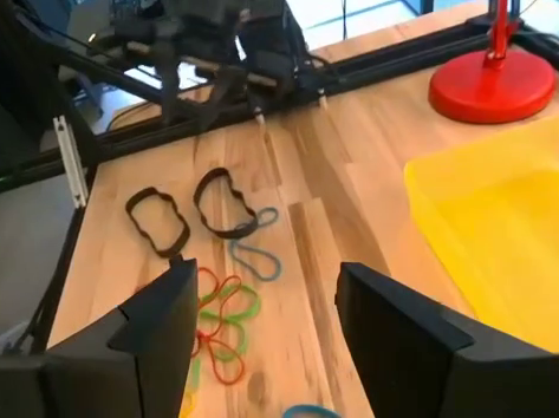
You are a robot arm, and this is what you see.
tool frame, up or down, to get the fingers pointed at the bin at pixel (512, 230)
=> down
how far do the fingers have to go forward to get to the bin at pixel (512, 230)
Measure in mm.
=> approximately 253mm
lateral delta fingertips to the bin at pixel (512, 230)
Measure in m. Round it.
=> right by 0.27m
